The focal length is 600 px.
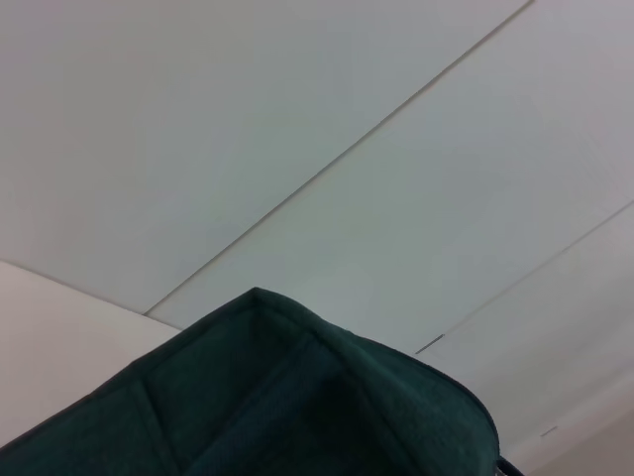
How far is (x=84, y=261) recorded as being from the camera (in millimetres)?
425

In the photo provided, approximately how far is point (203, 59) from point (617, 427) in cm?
137.6

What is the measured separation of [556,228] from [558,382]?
18.92 inches

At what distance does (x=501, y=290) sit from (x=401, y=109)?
0.34 meters

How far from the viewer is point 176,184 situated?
1.325ft

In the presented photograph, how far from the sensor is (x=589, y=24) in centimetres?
43.6

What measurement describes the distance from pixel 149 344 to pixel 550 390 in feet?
2.58

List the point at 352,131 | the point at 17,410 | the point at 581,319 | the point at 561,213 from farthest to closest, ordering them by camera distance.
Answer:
the point at 581,319
the point at 561,213
the point at 352,131
the point at 17,410

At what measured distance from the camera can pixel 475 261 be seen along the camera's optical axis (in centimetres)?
62.7

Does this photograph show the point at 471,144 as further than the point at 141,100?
Yes

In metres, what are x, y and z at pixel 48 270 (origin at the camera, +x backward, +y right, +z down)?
(-0.420, -0.181, 0.020)

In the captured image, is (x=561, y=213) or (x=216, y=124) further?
(x=561, y=213)

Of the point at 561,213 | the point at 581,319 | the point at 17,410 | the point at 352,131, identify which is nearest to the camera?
the point at 17,410

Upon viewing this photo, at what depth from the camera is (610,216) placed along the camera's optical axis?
26.12 inches

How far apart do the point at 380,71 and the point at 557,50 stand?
143 mm

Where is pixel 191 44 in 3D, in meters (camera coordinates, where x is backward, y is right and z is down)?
(-0.334, -0.065, -0.108)

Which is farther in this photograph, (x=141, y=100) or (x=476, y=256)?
(x=476, y=256)

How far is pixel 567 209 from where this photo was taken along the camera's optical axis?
0.62 m

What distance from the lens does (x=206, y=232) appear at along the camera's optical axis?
44.7cm

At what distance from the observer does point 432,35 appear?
390 millimetres

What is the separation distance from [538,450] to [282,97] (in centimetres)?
121.5

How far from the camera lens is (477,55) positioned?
0.42m

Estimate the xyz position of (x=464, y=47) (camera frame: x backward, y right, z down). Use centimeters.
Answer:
(-40.7, 10.3, -13.0)
